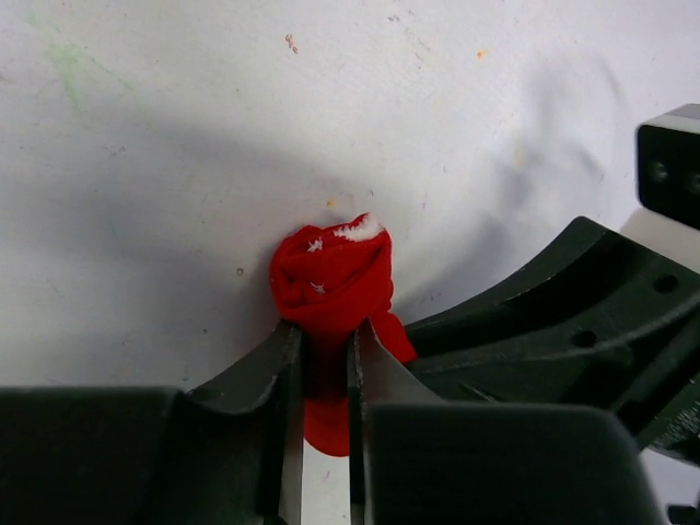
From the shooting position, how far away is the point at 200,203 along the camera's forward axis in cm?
13.1

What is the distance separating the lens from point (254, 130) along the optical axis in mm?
136

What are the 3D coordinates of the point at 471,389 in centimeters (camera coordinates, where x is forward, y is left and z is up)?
(15.9, -4.6, -4.6)

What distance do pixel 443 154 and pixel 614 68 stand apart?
8.06 inches

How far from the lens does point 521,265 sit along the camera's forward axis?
0.959ft

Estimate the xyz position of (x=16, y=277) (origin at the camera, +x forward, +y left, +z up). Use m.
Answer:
(0.105, 0.082, -0.003)

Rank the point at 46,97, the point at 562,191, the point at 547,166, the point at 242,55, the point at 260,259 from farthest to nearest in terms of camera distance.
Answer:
the point at 562,191 > the point at 547,166 > the point at 260,259 > the point at 242,55 > the point at 46,97

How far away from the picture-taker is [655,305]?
14.4 centimetres

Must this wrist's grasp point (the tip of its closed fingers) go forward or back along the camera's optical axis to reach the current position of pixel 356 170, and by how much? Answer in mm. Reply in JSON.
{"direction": "forward", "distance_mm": 20}

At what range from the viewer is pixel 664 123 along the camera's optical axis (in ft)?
0.57

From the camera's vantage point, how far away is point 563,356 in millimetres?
149

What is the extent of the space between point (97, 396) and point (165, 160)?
101mm

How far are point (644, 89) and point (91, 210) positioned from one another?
0.43 m

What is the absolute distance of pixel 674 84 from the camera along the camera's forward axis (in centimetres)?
41.9

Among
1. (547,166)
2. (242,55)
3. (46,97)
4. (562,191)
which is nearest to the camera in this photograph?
(46,97)

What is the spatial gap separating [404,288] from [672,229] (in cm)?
11.8

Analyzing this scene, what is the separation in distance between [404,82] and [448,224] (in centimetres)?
7.8

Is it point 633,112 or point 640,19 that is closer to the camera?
point 640,19

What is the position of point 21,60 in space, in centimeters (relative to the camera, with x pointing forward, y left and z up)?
(9.5, 7.3, 4.6)

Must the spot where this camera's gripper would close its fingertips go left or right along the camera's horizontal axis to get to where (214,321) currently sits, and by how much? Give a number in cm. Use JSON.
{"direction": "left", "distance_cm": 3.9}

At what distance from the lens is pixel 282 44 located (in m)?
0.14

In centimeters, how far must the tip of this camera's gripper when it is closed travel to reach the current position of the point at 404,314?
7.6

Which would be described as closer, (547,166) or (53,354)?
(53,354)

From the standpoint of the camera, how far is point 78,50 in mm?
101

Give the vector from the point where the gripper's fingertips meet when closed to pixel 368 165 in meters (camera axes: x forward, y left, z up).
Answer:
(0.024, -0.014, 0.058)

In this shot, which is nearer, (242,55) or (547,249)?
(242,55)

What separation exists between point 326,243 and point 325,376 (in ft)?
0.14
